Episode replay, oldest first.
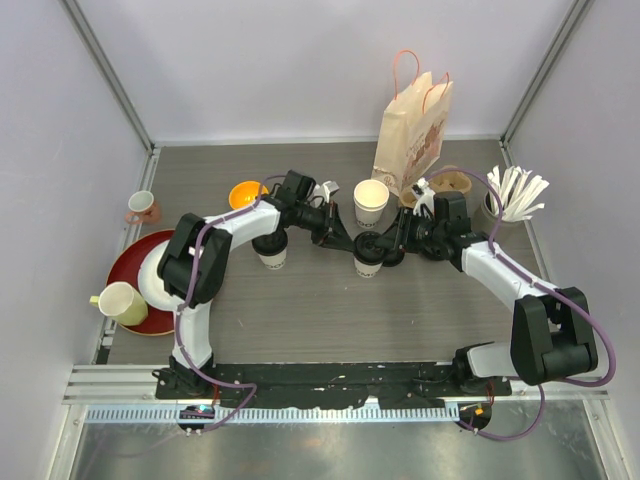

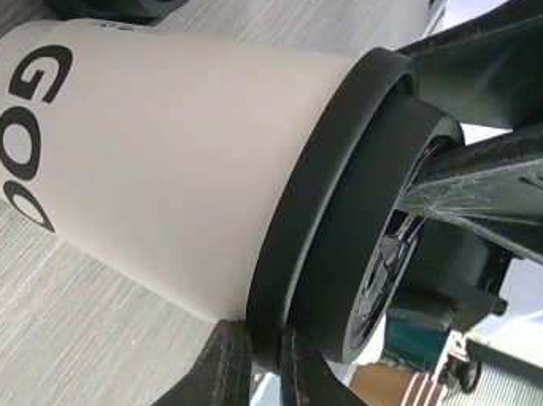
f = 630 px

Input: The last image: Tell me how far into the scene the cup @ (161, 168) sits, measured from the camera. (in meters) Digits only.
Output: 0.148
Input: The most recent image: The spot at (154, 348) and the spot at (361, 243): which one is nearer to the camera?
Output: spot at (361, 243)
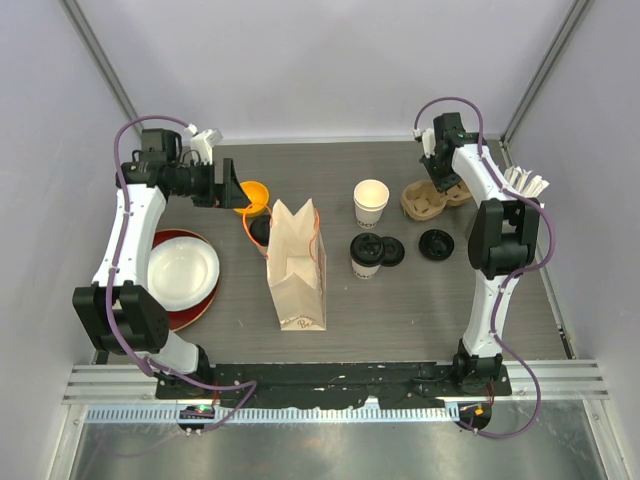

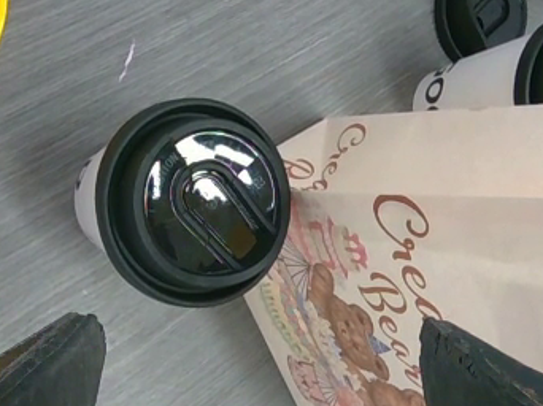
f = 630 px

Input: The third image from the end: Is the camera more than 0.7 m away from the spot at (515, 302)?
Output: nope
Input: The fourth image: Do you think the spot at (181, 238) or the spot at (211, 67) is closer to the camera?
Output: spot at (181, 238)
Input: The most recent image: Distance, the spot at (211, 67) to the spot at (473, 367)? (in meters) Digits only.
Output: 0.311
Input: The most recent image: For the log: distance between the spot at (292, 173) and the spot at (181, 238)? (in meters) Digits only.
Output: 0.149
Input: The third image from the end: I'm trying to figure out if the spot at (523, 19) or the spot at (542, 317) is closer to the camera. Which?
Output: spot at (523, 19)
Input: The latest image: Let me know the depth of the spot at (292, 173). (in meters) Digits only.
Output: 0.388
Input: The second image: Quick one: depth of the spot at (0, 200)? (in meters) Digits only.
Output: 0.200
